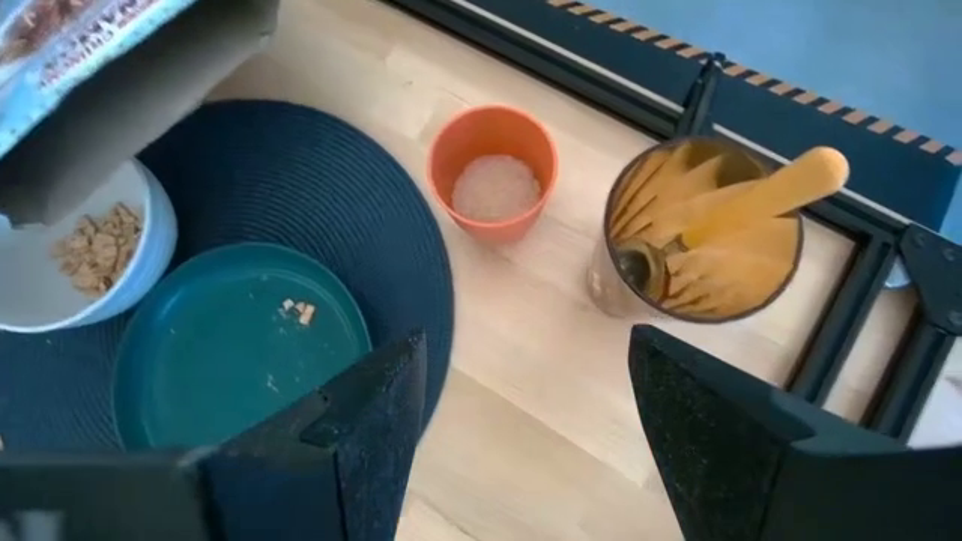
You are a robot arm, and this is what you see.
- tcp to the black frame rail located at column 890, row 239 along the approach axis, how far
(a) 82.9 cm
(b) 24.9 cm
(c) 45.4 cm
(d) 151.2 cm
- (b) 24.9 cm
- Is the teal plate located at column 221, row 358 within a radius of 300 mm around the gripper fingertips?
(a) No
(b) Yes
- (a) No
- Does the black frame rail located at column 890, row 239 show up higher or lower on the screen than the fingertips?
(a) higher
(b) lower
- (a) higher
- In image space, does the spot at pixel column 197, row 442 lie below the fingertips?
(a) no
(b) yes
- (b) yes
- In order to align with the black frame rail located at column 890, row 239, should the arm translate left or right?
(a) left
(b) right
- (b) right
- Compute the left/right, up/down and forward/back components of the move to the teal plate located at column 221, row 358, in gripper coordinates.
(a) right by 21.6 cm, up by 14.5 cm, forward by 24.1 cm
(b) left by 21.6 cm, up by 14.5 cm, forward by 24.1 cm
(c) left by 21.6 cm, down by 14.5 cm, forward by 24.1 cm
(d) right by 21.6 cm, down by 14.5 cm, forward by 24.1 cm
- (c) left by 21.6 cm, down by 14.5 cm, forward by 24.1 cm
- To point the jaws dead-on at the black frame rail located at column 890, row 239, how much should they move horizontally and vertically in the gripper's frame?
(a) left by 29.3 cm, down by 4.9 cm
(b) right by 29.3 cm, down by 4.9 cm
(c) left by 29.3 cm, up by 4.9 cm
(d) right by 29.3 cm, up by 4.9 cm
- (b) right by 29.3 cm, down by 4.9 cm
